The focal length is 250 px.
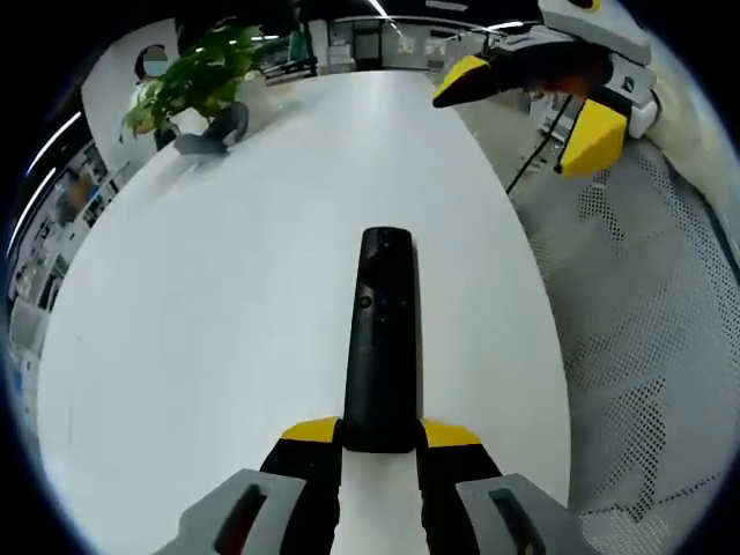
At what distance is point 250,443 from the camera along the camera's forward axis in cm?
11.8

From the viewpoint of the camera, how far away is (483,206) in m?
0.222

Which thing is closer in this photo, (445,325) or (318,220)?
(445,325)

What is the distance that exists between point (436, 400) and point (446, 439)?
5.4 centimetres

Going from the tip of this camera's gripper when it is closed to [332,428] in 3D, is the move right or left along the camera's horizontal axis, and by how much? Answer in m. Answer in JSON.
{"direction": "left", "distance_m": 0.018}

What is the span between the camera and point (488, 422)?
0.124 m

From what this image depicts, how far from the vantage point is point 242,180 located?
0.266 meters

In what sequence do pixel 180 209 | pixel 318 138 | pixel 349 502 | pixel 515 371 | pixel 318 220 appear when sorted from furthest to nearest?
pixel 318 138 > pixel 180 209 > pixel 318 220 > pixel 515 371 > pixel 349 502

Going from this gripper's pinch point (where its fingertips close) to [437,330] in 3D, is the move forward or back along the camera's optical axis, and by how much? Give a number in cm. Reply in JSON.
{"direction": "forward", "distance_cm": 3.3}

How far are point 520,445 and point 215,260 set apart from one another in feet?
0.948

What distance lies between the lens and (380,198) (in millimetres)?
227

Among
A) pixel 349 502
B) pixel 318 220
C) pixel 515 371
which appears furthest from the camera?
pixel 318 220

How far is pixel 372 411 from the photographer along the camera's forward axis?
0.110 m

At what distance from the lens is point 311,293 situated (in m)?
0.173

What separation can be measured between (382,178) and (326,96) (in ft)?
1.737

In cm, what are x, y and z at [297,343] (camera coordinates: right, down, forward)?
(-5.6, 3.1, 15.3)

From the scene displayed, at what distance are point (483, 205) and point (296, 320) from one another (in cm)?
20.6

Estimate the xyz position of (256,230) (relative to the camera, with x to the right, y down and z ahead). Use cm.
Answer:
(-12.4, -6.5, 21.0)

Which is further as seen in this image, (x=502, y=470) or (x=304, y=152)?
(x=304, y=152)

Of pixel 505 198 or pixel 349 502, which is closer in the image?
pixel 349 502

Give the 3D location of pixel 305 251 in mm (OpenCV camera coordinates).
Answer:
(-64, -38, 194)

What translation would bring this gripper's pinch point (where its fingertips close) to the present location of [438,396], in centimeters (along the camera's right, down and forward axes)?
(3.6, 0.9, 1.1)

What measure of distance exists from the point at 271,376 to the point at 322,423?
2.63 inches

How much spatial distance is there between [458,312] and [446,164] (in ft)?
0.673

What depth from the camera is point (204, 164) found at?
326mm

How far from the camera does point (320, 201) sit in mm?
227

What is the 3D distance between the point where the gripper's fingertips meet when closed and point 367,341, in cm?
2.8
